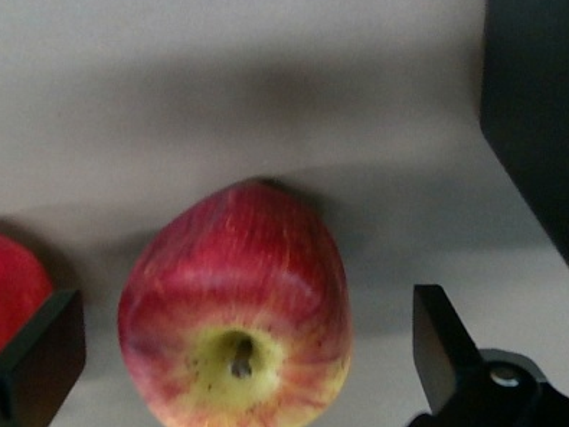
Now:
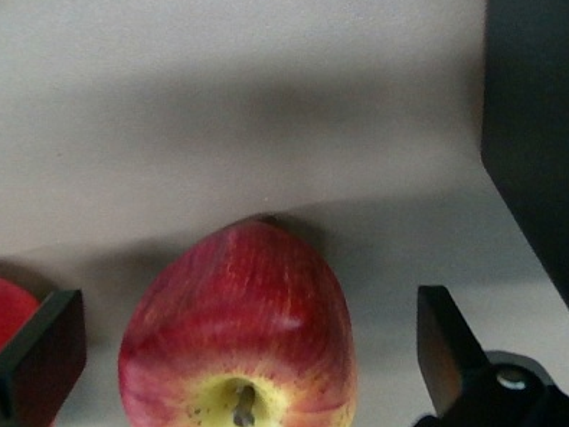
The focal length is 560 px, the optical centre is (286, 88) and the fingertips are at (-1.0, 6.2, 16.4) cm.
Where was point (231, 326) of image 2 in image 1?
[230, 279]
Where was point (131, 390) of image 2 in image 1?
[131, 340]
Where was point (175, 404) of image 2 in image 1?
[173, 354]
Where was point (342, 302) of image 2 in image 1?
[339, 263]
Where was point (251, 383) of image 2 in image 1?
[248, 335]
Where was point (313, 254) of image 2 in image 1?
[311, 215]
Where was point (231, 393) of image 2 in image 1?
[228, 346]
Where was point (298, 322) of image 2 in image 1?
[296, 276]
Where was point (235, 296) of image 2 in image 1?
[234, 250]
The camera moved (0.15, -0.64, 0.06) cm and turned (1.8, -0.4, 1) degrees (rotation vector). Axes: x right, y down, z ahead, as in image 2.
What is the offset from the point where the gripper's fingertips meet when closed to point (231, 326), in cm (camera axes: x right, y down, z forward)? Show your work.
In image 1: (230, 279)
Lens distortion: small
Without the rotation = (230, 279) rotated by (-1.8, 0.4, -1) degrees = (237, 300)
Disparity in y = 300 - 326 = -26 px
Pixels from centre = 300 - 88 = 212 px
Depth = (focal length * move down - pixels from centre * move ahead) / disparity = (560 * (-0.64) - 212 * 0.06) / (-26) = (-358.4 - 12.72) / (-26) = -371.12 / (-26) = 14.3 cm
Right of the camera = (x - centre x) * depth / focal length = (231 - 286) * 14.3 / 560 = -1.4 cm
Down from the camera = (y - centre y) * depth / focal length = (326 - 88) * 14.3 / 560 = 6.1 cm
From the fingertips = (right, down, depth) - fingertips = (-1.4, 6.1, 14.3) - (-1.0, 6.2, 16.4) = (-0.4, -0.1, -2.1) cm
Between the fingers? yes
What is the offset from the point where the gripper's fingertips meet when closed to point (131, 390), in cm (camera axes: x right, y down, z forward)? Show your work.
In image 1: (131, 340)
Lens distortion: small
Without the rotation = (131, 340) rotated by (-1.8, 0.4, -1) degrees = (138, 364)
Disparity in y = 364 - 390 = -26 px
Pixels from centre = 364 - 88 = 276 px
Depth = (focal length * move down - pixels from centre * move ahead) / disparity = (560 * (-0.64) - 276 * 0.06) / (-26) = (-358.4 - 16.56) / (-26) = -374.96 / (-26) = 14.4 cm
Right of the camera = (x - centre x) * depth / focal length = (131 - 286) * 14.4 / 560 = -4.0 cm
Down from the camera = (y - centre y) * depth / focal length = (390 - 88) * 14.4 / 560 = 7.8 cm
From the fingertips = (right, down, depth) - fingertips = (-4.0, 7.8, 14.4) - (-1.0, 6.2, 16.4) = (-3.0, 1.6, -2.0) cm
Between the fingers? maybe
